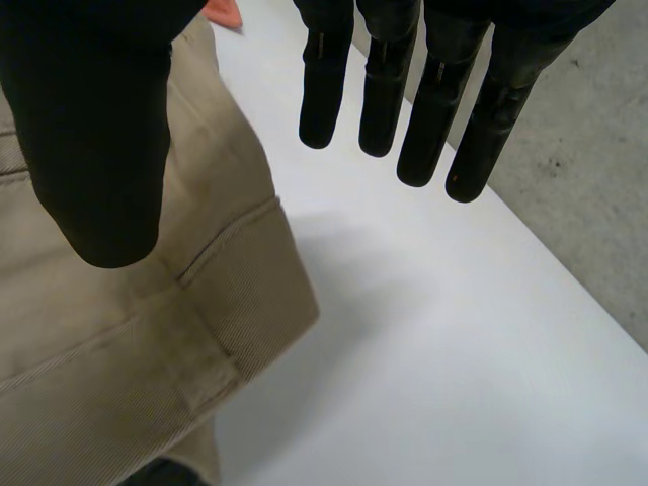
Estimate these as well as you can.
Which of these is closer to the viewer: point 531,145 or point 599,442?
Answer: Going with point 599,442.
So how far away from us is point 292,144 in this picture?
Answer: Maybe 31.2 cm.
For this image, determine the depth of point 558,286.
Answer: 44.1 cm.
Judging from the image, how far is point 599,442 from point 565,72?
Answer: approx 40.5 cm
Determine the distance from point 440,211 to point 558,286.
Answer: Close to 17.5 cm.
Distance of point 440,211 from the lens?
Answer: Point 440,211 sits about 39.0 cm away.
